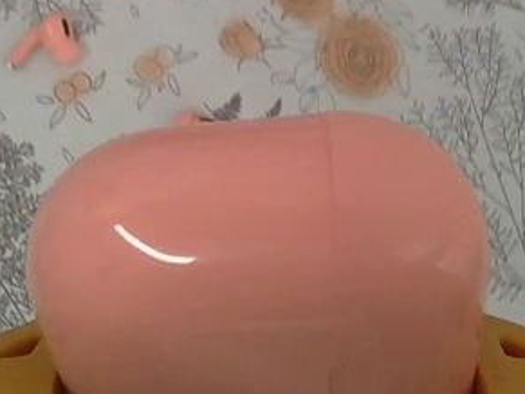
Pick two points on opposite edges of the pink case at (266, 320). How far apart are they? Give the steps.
Real size ≈ 4.1 cm
Edges: (38, 320), (480, 320)
Size in pixels = 480 − 38 = 442 px
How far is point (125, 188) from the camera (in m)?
0.064
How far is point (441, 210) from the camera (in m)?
0.062
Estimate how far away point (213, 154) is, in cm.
6.5
